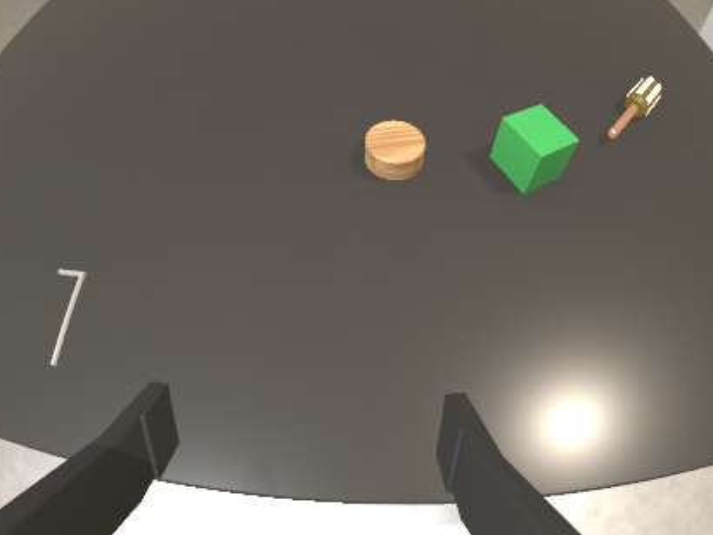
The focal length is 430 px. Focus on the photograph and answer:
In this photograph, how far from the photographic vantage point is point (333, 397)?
23.4cm

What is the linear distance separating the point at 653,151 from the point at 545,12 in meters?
0.24

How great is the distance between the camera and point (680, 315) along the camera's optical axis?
9.91 inches

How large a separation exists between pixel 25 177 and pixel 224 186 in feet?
0.75

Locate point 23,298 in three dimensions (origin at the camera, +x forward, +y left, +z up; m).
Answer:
(0.265, 0.261, -0.023)

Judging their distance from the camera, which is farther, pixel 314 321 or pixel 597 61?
pixel 597 61

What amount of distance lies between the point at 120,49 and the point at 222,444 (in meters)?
0.47

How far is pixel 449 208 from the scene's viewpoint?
0.29 meters

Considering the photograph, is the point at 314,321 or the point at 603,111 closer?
the point at 314,321

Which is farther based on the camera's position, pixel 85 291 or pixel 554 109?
pixel 554 109

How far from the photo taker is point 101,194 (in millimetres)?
309

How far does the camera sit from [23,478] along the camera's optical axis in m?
0.82

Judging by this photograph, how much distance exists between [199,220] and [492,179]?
0.22m

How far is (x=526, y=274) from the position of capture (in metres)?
0.27

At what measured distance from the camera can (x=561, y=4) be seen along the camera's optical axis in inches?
18.04

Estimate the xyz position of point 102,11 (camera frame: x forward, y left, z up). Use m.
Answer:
(0.484, 0.377, 0.388)

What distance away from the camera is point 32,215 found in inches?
11.91
